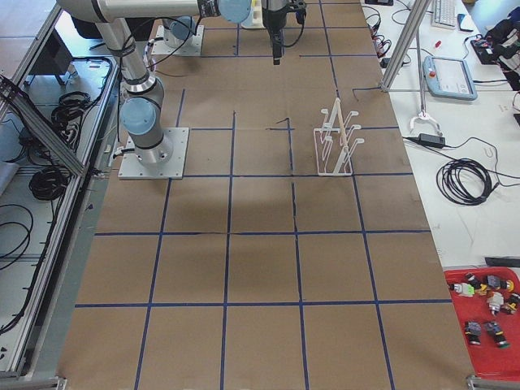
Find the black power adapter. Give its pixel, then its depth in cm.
(437, 140), 133.0 cm
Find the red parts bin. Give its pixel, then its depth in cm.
(487, 299), 100.1 cm
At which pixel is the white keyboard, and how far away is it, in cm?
(446, 17), 176.6 cm
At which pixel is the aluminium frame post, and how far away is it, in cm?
(416, 19), 110.4 cm
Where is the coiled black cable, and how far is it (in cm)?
(463, 181), 123.3 cm
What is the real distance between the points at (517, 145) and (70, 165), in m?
2.421
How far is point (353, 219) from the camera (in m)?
1.084
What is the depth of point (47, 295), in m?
1.731
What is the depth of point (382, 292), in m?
0.958
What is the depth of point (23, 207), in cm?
186.1
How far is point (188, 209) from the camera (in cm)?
111.5
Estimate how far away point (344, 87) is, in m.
1.420
